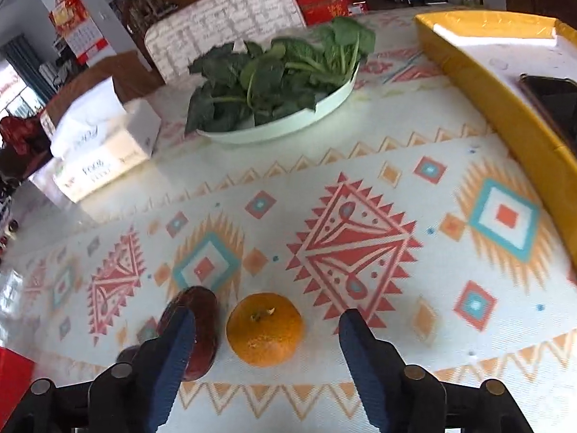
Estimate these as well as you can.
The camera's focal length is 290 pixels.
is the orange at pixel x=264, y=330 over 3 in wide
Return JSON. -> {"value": false}
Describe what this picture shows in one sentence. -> A robot gripper is positioned over a table with a geometric-patterned cover, near a small orange fruit and a dark reddish-brown object, with a plate of leafy greens, a tissue box and a yellow-edged tray farther back.
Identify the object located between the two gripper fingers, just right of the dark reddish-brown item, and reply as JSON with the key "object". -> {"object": "small orange citrus fruit"}
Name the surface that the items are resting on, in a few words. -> A table with a patterned cover
